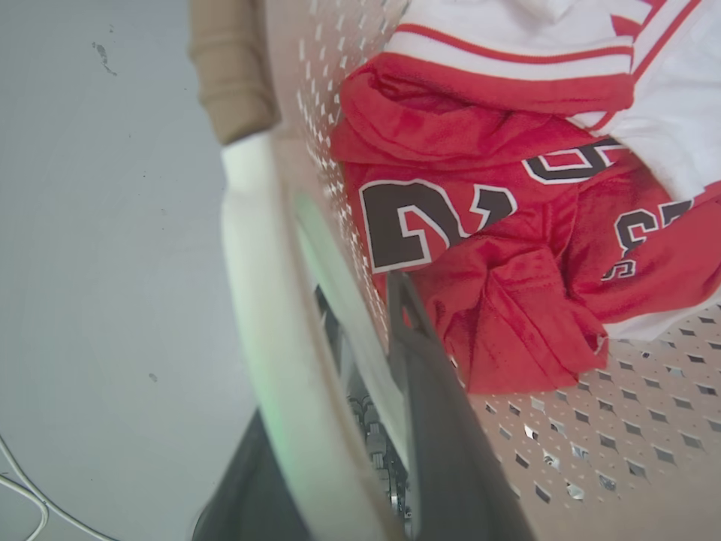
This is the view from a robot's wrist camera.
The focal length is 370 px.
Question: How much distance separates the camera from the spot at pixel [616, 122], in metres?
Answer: about 0.189 m

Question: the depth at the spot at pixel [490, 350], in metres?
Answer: about 0.229 m

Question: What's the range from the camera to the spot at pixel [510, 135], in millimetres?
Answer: about 182 mm

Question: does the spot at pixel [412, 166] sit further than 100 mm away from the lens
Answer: yes

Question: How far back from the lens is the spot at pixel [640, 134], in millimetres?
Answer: about 189 mm

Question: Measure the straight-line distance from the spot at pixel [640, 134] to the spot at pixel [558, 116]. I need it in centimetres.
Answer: about 5.1 cm

